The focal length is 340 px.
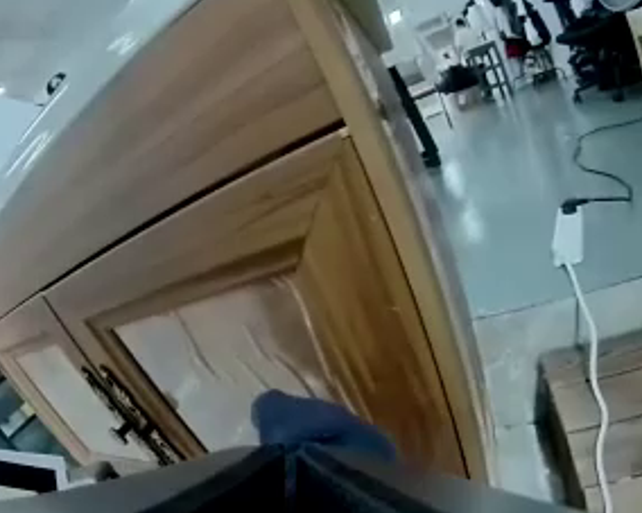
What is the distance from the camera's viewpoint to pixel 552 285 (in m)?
0.575

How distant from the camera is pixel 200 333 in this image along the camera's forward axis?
208mm

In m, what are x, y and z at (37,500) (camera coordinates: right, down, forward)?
(-0.064, 0.056, 0.051)

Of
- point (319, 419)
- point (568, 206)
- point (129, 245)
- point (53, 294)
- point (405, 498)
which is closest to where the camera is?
point (405, 498)

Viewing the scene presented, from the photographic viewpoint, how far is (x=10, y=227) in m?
0.215

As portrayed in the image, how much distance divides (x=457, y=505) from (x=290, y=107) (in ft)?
0.459

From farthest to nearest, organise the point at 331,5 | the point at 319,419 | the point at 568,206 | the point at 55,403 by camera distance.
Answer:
the point at 568,206
the point at 55,403
the point at 319,419
the point at 331,5

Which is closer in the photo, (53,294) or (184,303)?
(184,303)

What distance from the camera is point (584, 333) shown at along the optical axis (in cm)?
51.4

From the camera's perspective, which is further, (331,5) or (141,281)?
(141,281)

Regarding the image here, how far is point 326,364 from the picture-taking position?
191mm

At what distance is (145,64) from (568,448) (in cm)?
62.5

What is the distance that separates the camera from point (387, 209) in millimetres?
135

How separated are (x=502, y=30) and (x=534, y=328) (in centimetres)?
490.1

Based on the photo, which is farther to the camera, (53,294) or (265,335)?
(53,294)

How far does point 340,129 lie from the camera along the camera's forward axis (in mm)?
129

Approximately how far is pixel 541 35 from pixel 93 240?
4965mm

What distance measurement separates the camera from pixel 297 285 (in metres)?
0.172

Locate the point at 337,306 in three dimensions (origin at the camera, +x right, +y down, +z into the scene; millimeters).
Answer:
(8, 24, 163)

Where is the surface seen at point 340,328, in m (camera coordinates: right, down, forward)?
(0.010, 0.036, 0.170)

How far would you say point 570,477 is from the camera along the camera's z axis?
1.219 ft

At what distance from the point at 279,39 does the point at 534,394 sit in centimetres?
74.9

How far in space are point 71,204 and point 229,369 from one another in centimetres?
15.1
